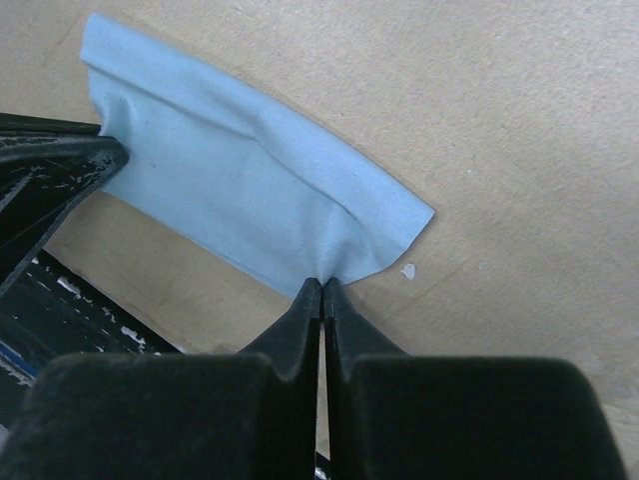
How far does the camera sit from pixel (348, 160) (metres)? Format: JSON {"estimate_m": 0.135}
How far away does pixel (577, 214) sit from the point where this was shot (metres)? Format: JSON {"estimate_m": 0.124}
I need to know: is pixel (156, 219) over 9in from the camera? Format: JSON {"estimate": false}
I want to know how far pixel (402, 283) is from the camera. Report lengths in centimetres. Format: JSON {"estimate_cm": 14.5}
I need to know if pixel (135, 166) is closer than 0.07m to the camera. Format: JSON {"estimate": false}
